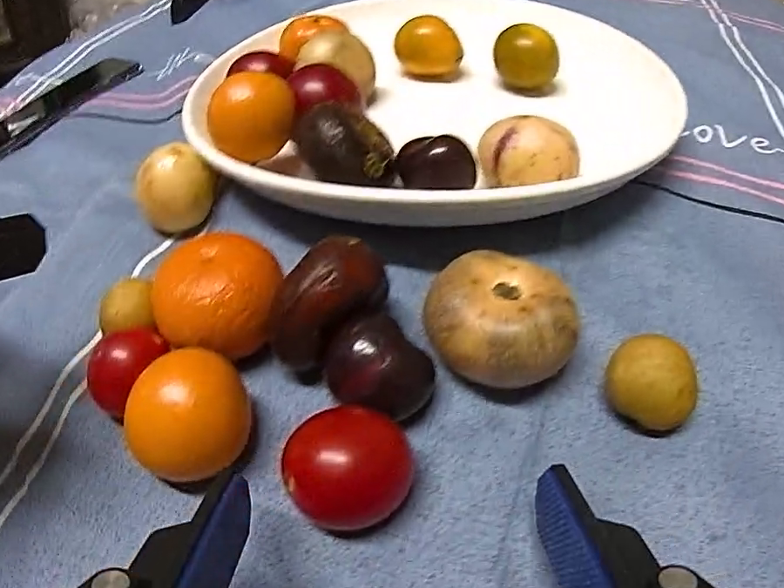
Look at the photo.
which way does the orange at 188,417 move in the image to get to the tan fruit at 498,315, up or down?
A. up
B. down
A
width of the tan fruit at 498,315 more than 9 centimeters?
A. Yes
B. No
B
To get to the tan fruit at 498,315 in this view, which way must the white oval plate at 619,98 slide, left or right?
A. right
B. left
B
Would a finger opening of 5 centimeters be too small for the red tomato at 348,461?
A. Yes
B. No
B
